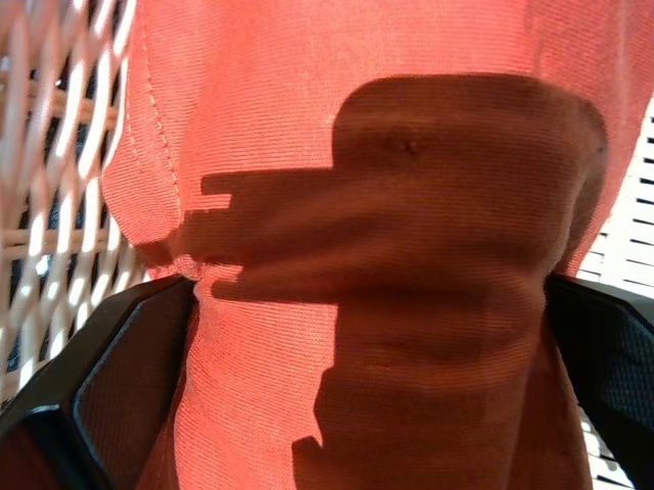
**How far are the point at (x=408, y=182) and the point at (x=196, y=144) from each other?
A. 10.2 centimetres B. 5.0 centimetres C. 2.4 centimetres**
B.

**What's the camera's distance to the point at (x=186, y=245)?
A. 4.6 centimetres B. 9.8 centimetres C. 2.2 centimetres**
B.

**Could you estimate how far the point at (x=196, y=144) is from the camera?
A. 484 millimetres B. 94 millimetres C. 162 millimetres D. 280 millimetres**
B.

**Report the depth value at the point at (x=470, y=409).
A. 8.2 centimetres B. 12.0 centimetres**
A.

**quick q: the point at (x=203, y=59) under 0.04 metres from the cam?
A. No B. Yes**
A.

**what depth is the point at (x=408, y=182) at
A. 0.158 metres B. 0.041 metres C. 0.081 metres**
C.

